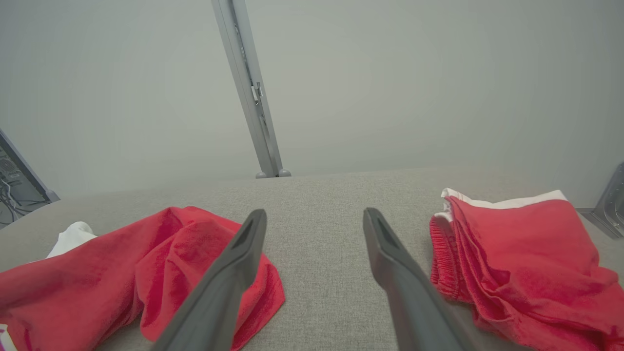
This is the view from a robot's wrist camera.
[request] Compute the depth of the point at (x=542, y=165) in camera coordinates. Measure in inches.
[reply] Maybe 25.5 in.
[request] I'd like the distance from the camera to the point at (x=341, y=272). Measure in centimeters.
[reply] About 25.0 cm.
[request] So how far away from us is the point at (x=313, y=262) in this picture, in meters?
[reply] Somewhere near 0.266 m.
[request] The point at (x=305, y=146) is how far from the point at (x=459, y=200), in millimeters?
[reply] ~522 mm
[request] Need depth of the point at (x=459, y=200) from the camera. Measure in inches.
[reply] 10.2 in or so.
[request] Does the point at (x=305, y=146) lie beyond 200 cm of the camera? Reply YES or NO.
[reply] NO.
